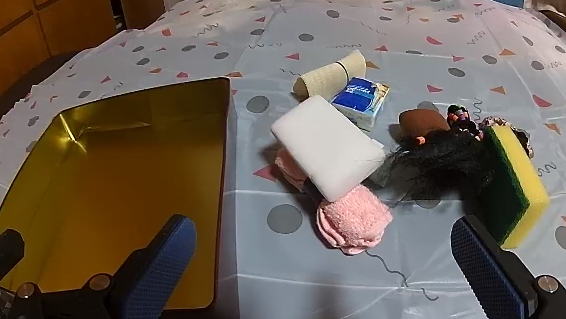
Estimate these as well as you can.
[request] Were both items moved onto the same ray from the camera without changing their distances, which would be the occluded one, the beige bandage roll or the white sponge?
[reply] The beige bandage roll
[request] Dragging both straight at the camera, does the white sponge reach it after the beige bandage roll?
[reply] No
[request] If the picture were mirrored top-to-bottom, would the white sponge then sit nearer the bottom edge than the beige bandage roll?
[reply] No
